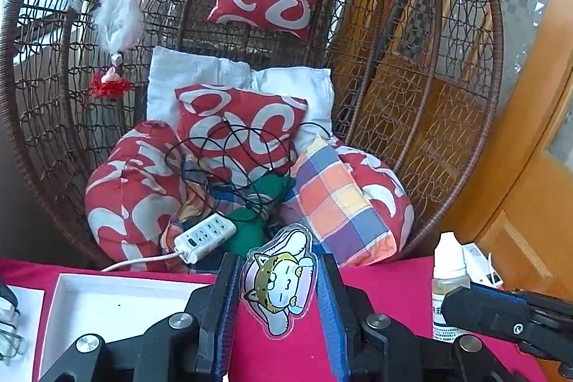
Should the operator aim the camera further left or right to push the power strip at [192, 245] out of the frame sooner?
Right
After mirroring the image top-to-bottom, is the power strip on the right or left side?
Left
